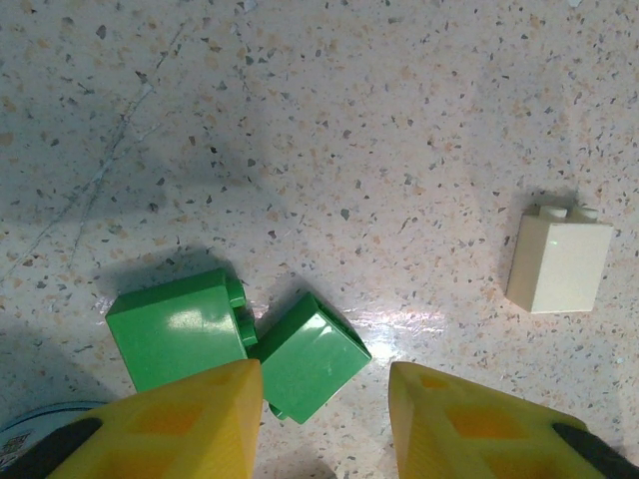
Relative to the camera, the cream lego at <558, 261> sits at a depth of 15.4 centimeters.
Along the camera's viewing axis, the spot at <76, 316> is 13.3 centimeters out.
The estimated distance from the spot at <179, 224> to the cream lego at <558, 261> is 14.6 centimeters.
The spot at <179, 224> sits 13.3 centimeters from the camera.
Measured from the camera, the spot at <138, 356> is 12.6 centimeters away.
